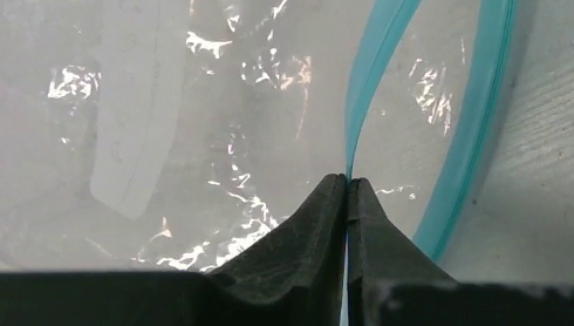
(1) Which of the spot at pixel [484, 210] or the spot at pixel [83, 60] is the shorter distance from the camera?
Solution: the spot at pixel [484, 210]
(2) For the spot at pixel [142, 232] and the spot at pixel [552, 253], how much farther from the camera is the first?
Solution: about 14.4 cm
(3) Checking: how far is the spot at pixel [147, 18] from my camera right now?
Solution: about 30.7 cm
